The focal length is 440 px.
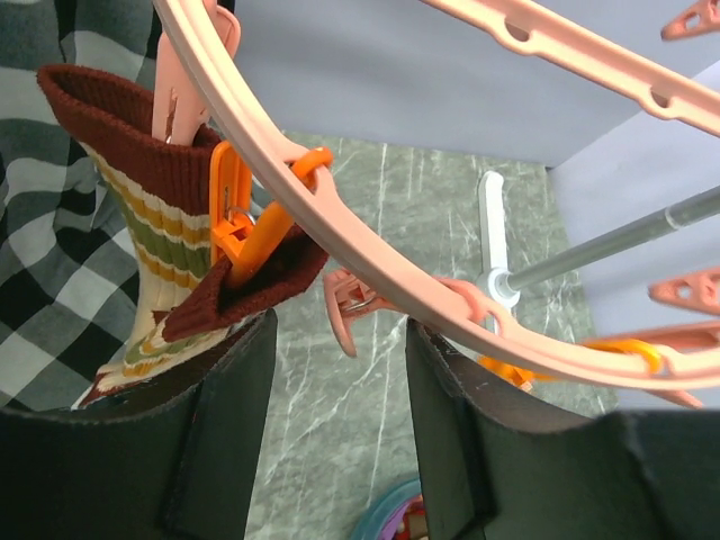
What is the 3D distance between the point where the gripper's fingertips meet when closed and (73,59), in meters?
0.253

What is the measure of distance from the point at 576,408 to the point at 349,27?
573mm

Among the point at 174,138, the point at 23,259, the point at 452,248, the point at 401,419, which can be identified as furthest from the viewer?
the point at 452,248

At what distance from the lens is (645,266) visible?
657mm

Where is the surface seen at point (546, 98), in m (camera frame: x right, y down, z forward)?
(0.256, -0.238, 0.597)

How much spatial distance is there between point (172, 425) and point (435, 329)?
7.9 centimetres

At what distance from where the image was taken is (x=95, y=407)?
7.0 cm

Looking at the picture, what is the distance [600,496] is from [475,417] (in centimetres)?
3.0

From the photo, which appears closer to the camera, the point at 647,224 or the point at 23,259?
the point at 23,259

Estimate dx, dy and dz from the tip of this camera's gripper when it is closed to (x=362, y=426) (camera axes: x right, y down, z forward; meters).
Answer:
(0.011, 0.150, 0.329)

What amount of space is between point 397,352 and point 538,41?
1.360 ft

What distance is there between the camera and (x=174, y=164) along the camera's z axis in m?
0.142

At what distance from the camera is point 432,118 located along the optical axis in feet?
1.953

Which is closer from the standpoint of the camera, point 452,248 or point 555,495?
point 555,495

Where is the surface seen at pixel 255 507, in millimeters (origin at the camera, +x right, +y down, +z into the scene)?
(-96, 220, 408)

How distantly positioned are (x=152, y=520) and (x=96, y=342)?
0.379m

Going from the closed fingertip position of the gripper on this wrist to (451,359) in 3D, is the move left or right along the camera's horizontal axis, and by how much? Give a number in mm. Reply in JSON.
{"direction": "right", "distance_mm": 28}

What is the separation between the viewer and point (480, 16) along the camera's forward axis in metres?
0.145

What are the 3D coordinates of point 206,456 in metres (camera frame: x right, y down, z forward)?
(-0.027, 0.033, 0.079)

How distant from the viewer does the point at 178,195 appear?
0.500 feet

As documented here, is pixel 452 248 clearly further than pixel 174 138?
Yes

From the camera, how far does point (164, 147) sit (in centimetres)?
13.9

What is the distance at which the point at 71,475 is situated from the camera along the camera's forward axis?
46 mm

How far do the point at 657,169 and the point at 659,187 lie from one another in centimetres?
2.7

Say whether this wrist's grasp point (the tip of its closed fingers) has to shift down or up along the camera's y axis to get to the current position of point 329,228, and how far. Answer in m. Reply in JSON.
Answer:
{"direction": "up", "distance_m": 0.029}

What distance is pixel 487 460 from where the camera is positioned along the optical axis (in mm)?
63

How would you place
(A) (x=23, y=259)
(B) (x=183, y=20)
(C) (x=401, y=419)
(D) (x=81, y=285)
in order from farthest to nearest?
1. (C) (x=401, y=419)
2. (D) (x=81, y=285)
3. (A) (x=23, y=259)
4. (B) (x=183, y=20)
